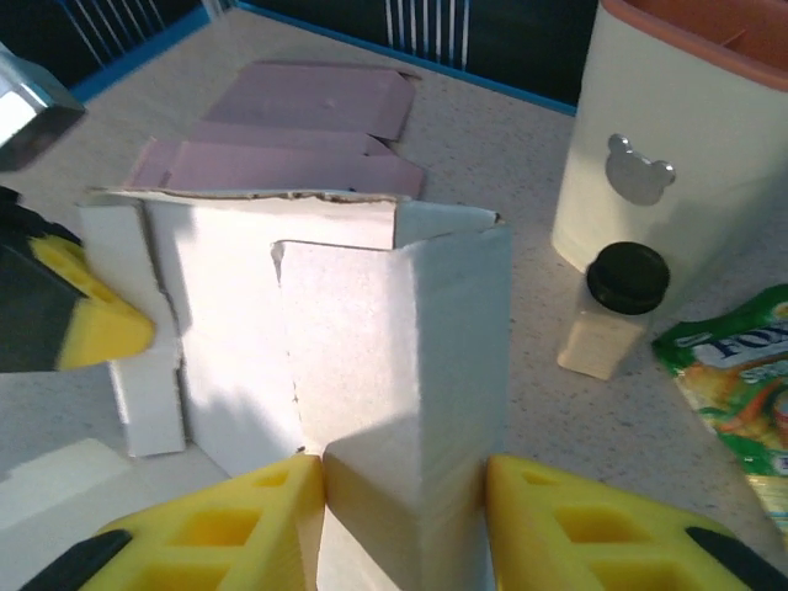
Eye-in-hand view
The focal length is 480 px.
What's the sideways correction so the jaws line up with the box at (369, 321)?
0.5 centimeters to the left
Say how far the tool tip is from the small black-capped bottle at (616, 308).
A: 30.7 centimeters
B: 21.8 centimeters
C: 43.2 centimeters
B: 21.8 centimeters
Looking at the gripper, is the green snack packet at (740, 381) off to its left or its right?
A: left
B: right
B: right
What is the depth gap between the gripper fingertips and the green snack packet at (740, 381), along the approach direction only?
A: 18.7 centimeters
B: 9.6 centimeters
A: 18.7 centimeters
My hand camera: how far up or down to the box at (369, 321) from my aim?
A: 3.6 centimeters down
B: 3.6 centimeters up
B: 3.6 centimeters up
